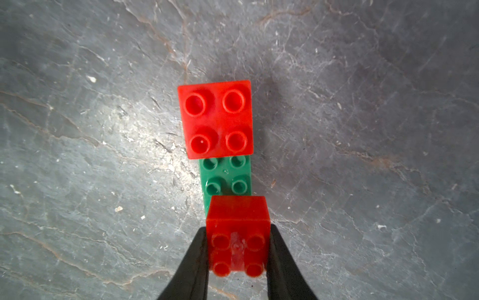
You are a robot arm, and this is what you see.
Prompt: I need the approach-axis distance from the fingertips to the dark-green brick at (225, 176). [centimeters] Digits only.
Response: 1.9

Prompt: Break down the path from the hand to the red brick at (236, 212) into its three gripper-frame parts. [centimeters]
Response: left: 0.0, up: 2.1, forward: 0.1

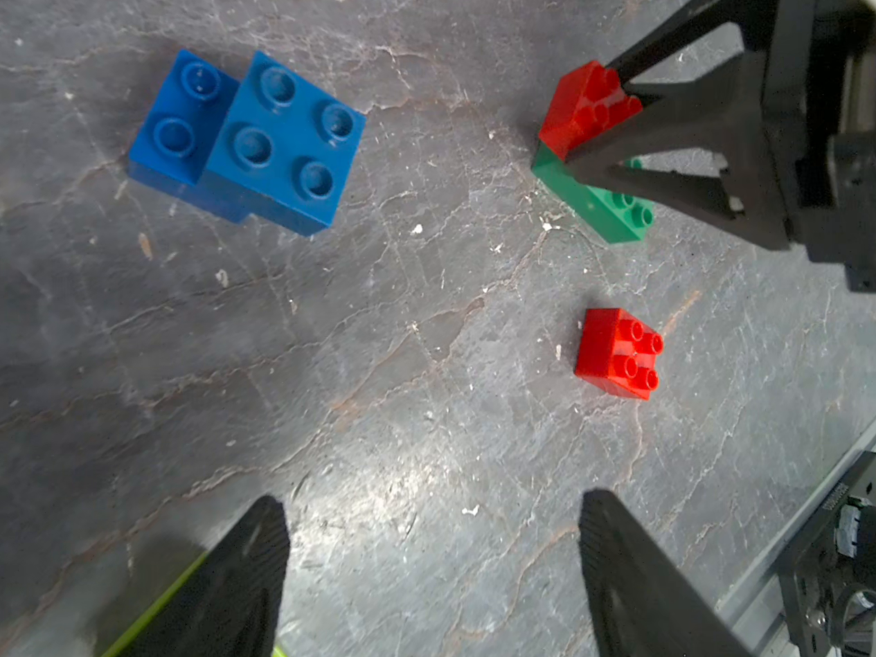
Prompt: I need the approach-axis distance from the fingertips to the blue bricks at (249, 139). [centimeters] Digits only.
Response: 4.8

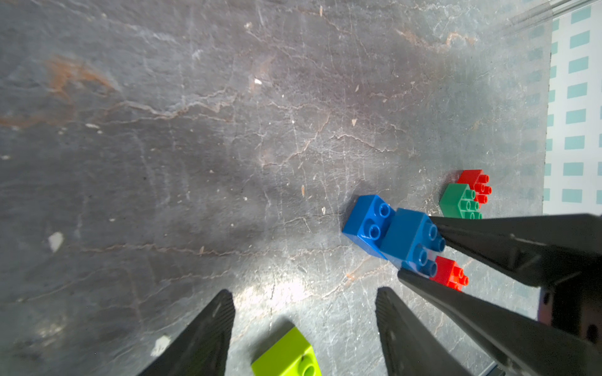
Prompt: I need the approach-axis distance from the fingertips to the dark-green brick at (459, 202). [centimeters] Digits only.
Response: 12.4

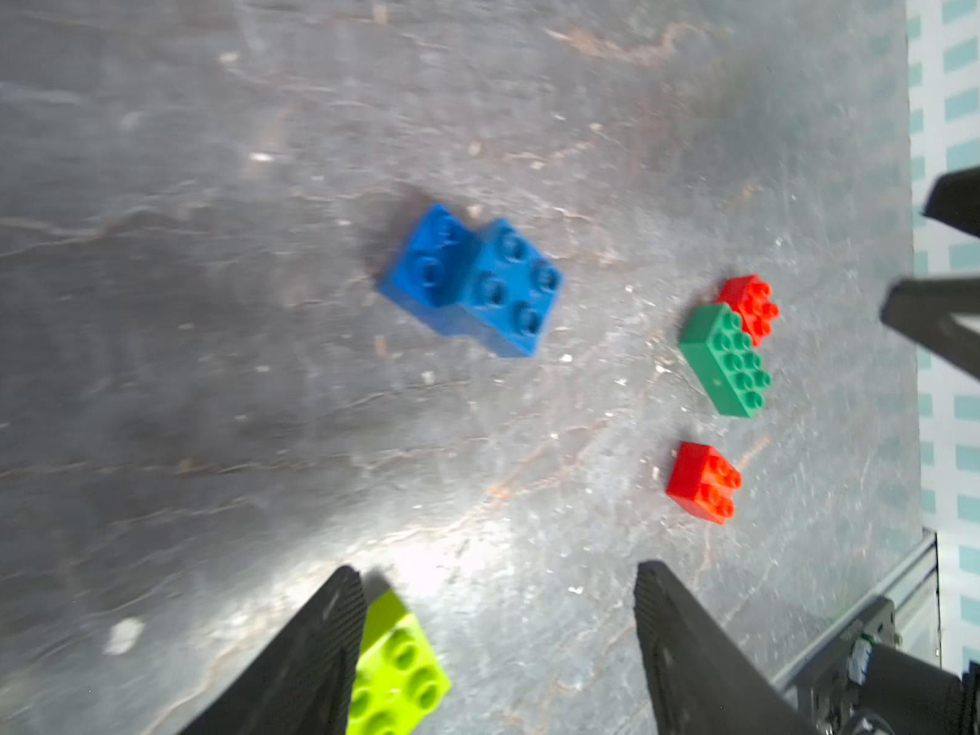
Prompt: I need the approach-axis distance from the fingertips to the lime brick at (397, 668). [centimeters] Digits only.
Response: 1.1

